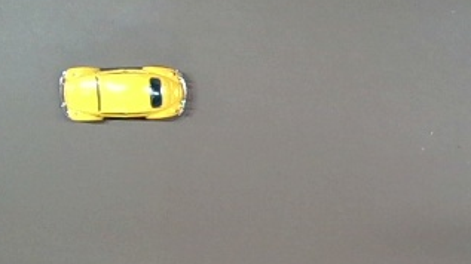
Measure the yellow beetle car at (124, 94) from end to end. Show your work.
Actual size ≈ 10.8 cm
Edges: (61, 94), (186, 94)
Size in pixels = 186 - 61 = 125 px
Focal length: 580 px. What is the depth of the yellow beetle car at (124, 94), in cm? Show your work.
Depth = focal length × actual size / size in pixels = 580 × 10.8 / 125 = 50.1 cm
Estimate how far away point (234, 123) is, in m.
0.529
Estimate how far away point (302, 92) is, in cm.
52.6
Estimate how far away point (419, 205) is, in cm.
54.7
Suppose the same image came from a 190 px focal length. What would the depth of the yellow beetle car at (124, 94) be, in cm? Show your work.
Depth = focal length × actual size / size in pixels = 190 × 10.8 / 125 = 16.4 cm
